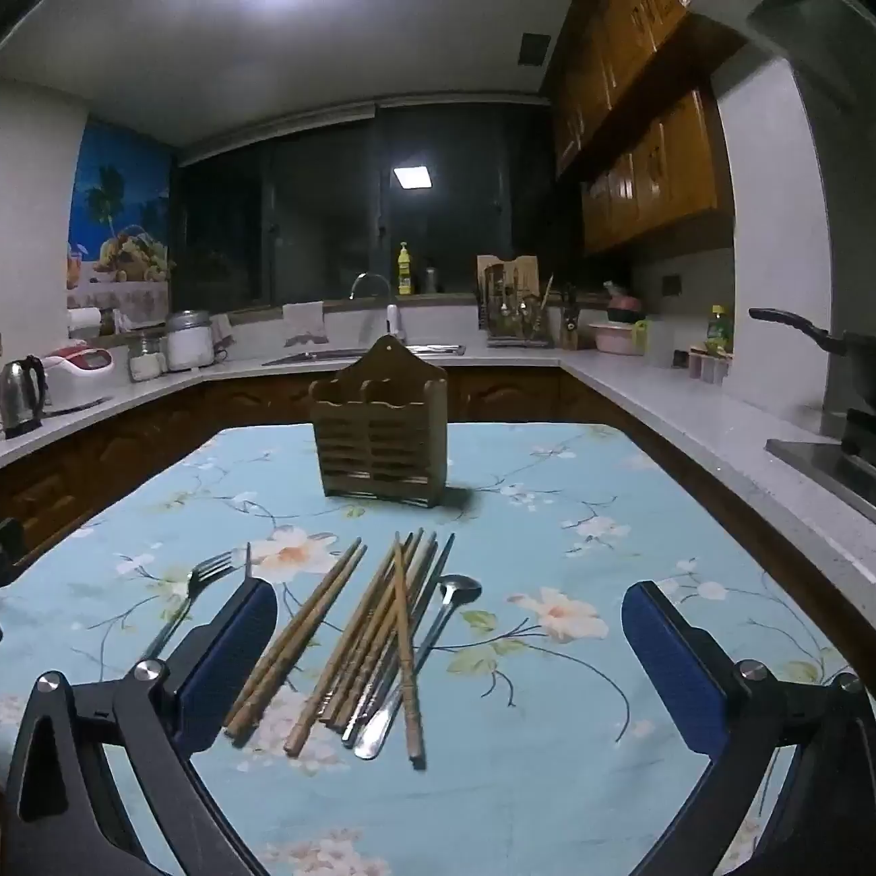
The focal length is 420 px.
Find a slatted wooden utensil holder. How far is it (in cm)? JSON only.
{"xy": [379, 418], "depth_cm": 44.7}
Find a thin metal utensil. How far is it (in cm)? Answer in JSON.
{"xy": [215, 567], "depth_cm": 34.1}
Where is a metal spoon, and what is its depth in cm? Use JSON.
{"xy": [458, 588], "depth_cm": 31.9}
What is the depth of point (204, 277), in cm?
202.1
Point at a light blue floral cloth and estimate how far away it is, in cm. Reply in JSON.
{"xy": [559, 765], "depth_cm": 16.7}
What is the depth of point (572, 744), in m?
0.179
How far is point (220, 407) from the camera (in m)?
1.539
